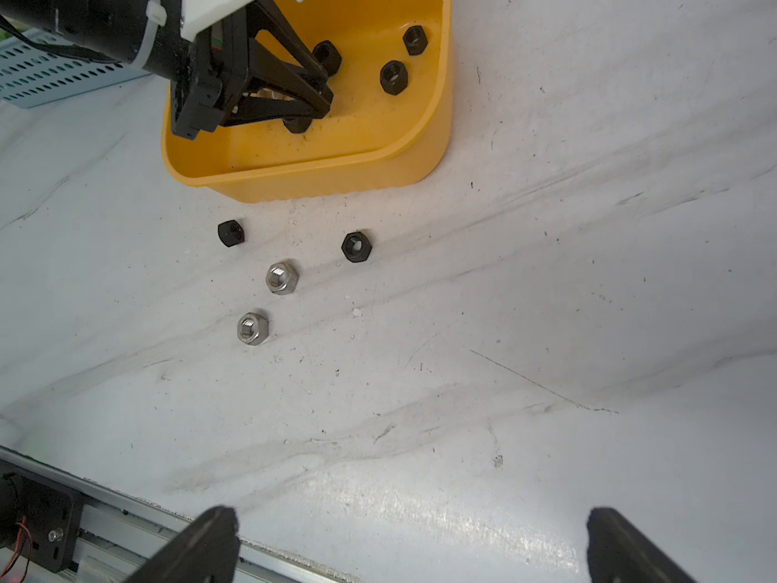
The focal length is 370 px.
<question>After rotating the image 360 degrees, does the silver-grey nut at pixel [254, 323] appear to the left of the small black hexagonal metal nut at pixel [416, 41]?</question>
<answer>yes</answer>
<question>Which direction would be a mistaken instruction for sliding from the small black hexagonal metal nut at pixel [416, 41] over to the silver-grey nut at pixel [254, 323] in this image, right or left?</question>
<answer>right</answer>
